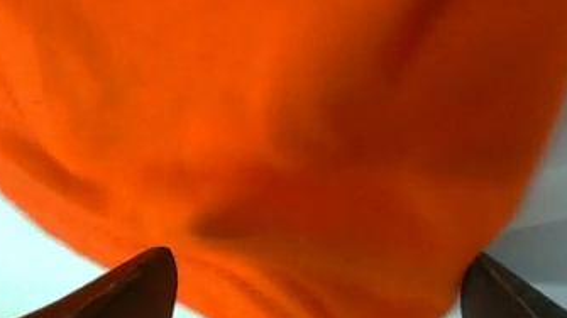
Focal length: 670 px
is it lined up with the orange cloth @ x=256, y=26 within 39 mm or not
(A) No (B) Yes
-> (A)
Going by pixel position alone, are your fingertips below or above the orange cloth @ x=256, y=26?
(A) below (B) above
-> (A)
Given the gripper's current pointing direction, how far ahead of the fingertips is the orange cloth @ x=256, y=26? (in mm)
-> 18 mm
